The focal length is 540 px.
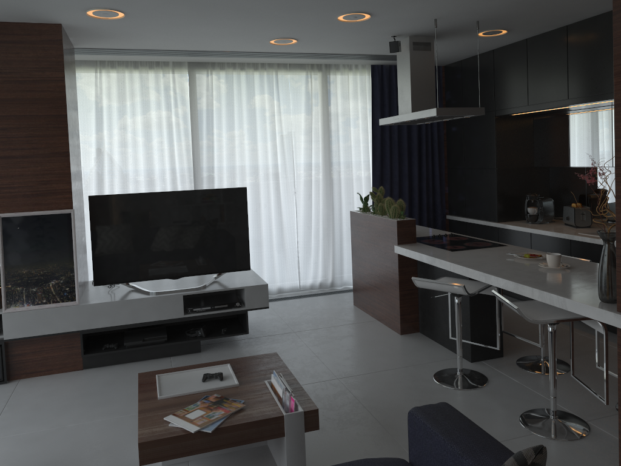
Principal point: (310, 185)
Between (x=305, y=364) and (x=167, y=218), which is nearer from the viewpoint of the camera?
(x=305, y=364)

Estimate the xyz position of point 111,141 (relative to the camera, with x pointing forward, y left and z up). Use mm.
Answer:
(5406, 2011, 445)

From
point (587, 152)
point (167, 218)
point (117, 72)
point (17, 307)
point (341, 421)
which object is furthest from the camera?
point (117, 72)

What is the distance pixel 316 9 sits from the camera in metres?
3.78

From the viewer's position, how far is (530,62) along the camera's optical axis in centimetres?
500

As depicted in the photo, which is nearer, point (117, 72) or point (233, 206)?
point (233, 206)

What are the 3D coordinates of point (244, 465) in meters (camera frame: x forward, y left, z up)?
(2.65, 0.33, -1.39)

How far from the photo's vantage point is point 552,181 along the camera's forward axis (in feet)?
18.8

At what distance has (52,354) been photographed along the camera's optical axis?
3.93m

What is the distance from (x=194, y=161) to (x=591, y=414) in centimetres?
414

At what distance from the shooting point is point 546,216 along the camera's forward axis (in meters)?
5.34

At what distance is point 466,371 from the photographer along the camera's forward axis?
3654mm

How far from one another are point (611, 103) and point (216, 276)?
367 cm

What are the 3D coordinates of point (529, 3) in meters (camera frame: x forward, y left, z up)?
(3.84, -1.57, 1.30)

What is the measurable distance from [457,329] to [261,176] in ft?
9.86

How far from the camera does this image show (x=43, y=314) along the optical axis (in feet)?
12.6

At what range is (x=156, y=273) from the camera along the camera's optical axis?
4282mm

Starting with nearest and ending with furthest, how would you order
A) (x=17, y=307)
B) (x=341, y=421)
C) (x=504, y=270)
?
(x=341, y=421), (x=504, y=270), (x=17, y=307)

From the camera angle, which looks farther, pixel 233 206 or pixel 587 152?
pixel 587 152

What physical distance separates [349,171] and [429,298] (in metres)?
2.17

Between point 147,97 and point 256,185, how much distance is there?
4.73 feet

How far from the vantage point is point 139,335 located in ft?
13.6

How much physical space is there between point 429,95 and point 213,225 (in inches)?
87.7
